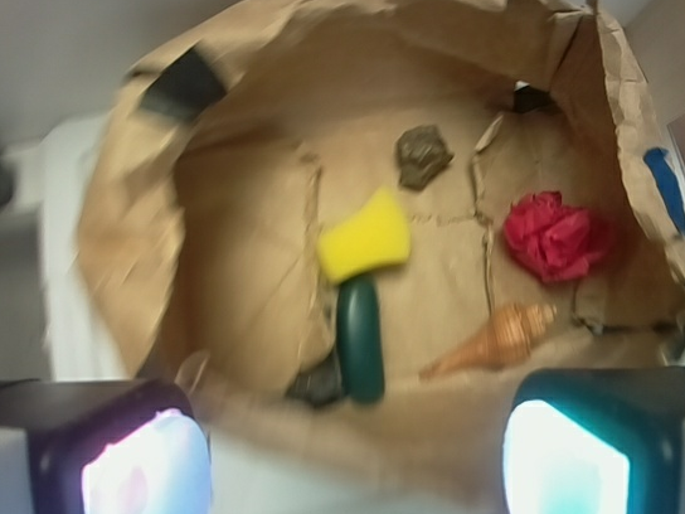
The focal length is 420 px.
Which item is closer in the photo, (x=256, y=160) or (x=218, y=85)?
(x=218, y=85)

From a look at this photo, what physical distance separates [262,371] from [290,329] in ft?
0.10

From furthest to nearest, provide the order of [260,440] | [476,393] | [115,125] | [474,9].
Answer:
[476,393]
[474,9]
[115,125]
[260,440]

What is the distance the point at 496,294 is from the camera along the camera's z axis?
0.856 ft

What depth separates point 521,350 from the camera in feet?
0.76

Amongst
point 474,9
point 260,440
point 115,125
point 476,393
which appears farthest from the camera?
point 476,393

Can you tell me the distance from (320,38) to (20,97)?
0.19m

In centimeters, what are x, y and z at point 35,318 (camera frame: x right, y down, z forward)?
(-21.6, 4.3, 27.8)

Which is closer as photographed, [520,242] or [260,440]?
[260,440]

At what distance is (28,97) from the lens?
24.4 centimetres

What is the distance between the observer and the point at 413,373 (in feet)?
0.82

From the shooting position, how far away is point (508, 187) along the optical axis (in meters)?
0.28

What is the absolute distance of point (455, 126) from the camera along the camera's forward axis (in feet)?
0.93

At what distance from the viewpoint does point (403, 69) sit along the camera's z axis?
0.886 feet

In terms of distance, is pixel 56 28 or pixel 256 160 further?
pixel 256 160

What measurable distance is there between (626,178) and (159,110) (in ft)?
0.64

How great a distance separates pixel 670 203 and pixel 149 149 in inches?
8.42

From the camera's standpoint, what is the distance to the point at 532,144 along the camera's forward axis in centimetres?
28.2

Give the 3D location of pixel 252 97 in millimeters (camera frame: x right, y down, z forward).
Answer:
(-56, -99, 257)

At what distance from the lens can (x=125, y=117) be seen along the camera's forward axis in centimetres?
15.9

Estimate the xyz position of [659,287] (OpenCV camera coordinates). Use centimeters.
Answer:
(14.5, 1.4, 18.1)

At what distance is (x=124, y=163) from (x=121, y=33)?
0.348 ft

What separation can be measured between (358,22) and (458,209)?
128 millimetres
